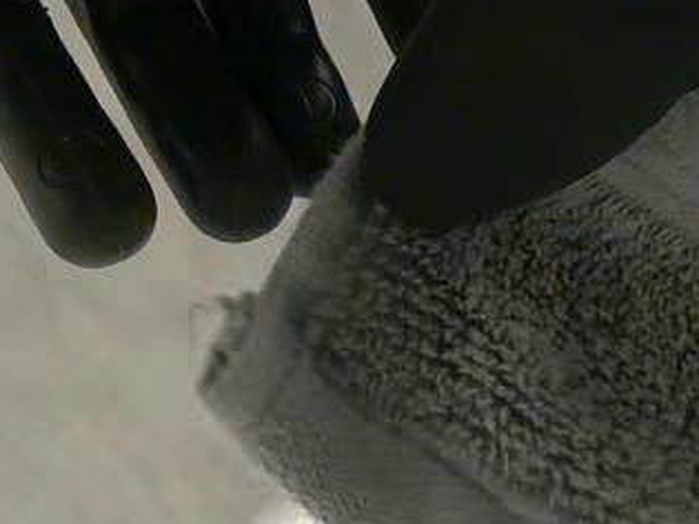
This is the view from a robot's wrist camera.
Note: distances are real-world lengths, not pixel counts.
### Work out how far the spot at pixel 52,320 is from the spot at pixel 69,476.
Roughly 12.1 centimetres.

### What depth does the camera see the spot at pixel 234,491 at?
69.7 centimetres or so.

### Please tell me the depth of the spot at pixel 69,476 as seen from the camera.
It's roughly 66.2 centimetres from the lens.

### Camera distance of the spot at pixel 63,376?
I'd estimate 65.4 centimetres.

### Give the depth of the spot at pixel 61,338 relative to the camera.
65.2 centimetres.

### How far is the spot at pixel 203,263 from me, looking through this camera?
67.8 centimetres or so.

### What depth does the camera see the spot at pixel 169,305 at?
It's 67.3 centimetres away.

